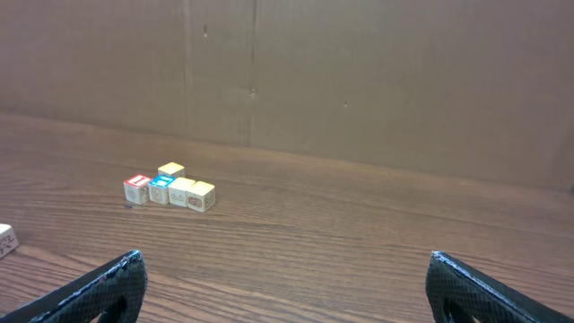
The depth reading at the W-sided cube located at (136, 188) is 415 mm.
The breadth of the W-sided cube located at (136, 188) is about 34 mm.
